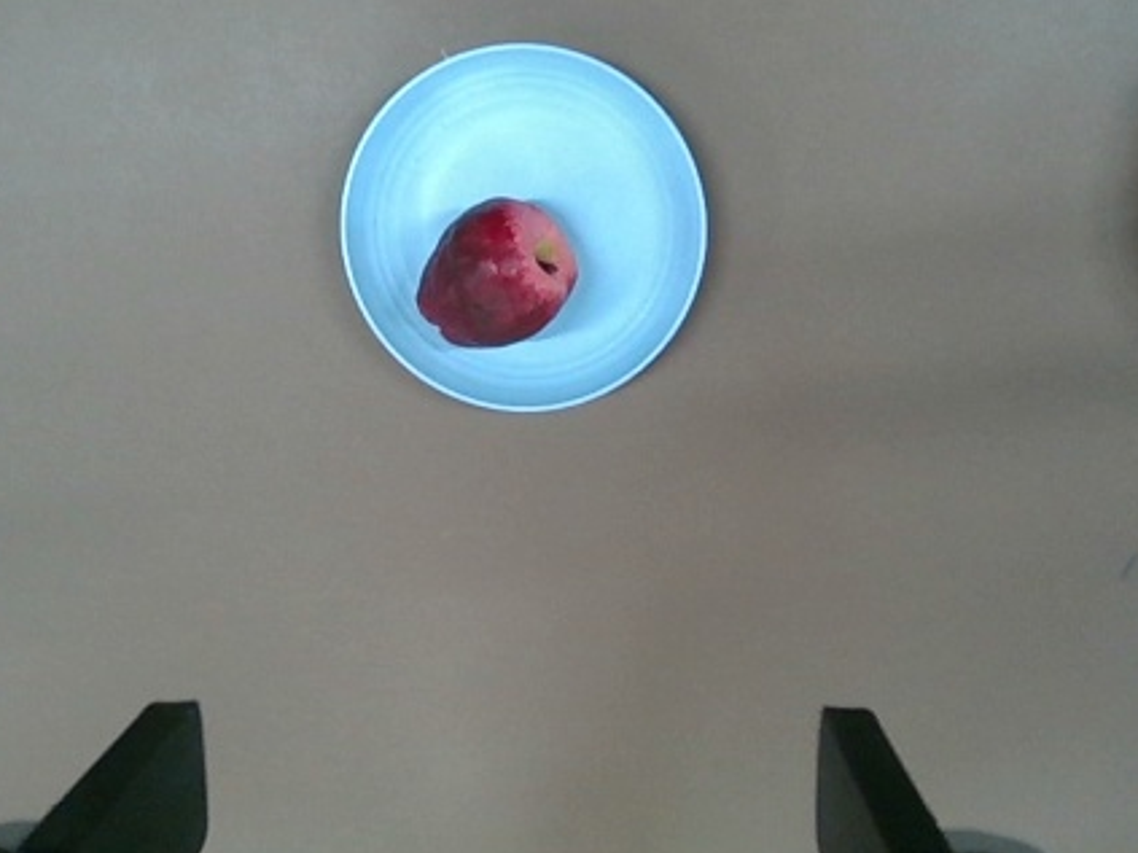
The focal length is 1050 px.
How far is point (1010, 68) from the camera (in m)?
0.564
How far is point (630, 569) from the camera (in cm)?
63.4
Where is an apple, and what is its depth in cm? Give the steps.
Position in the image: (504, 267)
Edges: (442, 331), (552, 220)
Apparent size = √((552 − 442)² + (331 − 220)²) = 156 px
Real size ≈ 8.2 cm
Depth = focal length × real size ÷ apparent size = 1050 × 8.2 ÷ 156 = 55.2 cm
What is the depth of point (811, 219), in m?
0.586
